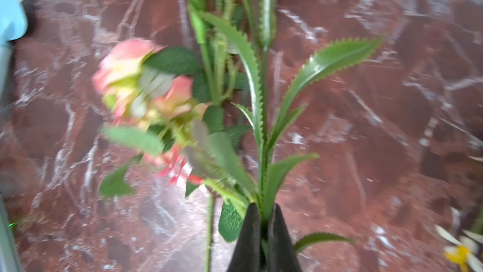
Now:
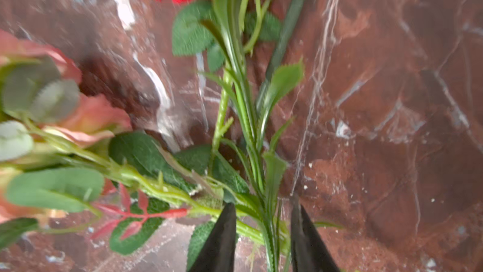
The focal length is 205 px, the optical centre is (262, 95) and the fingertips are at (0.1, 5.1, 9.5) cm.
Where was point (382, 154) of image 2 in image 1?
[327, 151]
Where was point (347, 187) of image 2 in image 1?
[307, 179]
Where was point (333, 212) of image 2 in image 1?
[301, 200]
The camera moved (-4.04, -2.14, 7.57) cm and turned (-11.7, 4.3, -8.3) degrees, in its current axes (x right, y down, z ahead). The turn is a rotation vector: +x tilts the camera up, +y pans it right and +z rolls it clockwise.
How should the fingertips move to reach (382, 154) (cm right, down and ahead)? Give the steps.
In image 1: (327, 151)
Lens distortion: small
With the camera's turn undone = (327, 151) rotated by (11.7, -4.3, 8.3) degrees = (303, 114)
Shift in x = 303 − 382 = -79 px
Pixels from centre = 303 − 262 = 41 px
Depth = (focal length × move right − pixels from centre × move ahead) / shift = (205 × (-4.04) − 41 × 7.57) / (-79) = (-828.2 − 310.37) / (-79) = -1138.57 / (-79) = 14.4 cm
Right of the camera ≈ 8.5 cm
Down from the camera ≈ 3.9 cm
Offset = (right, down, depth) − fingertips = (8.5, 3.9, 14.4) − (0.1, 5.1, 9.5) = (8.4, -1.2, 4.9) cm
Between the fingers? no
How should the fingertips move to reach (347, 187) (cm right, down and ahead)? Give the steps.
In image 1: (307, 179)
Lens distortion: small
With the camera's turn undone = (307, 179) rotated by (11.7, -4.3, 8.3) degrees = (280, 137)
Shift in x = 280 − 347 = -67 px
Pixels from centre = 280 − 262 = 18 px
Depth = (focal length × move right − pixels from centre × move ahead) / shift = (205 × (-4.04) − 18 × 7.57) / (-67) = (-828.2 − 136.26) / (-67) = -964.46 / (-67) = 14.4 cm
Right of the camera ≈ 6.0 cm
Down from the camera ≈ 6.0 cm
Offset = (right, down, depth) − fingertips = (6.0, 6.0, 14.4) − (0.1, 5.1, 9.5) = (5.9, 0.9, 4.9) cm
Between the fingers? no
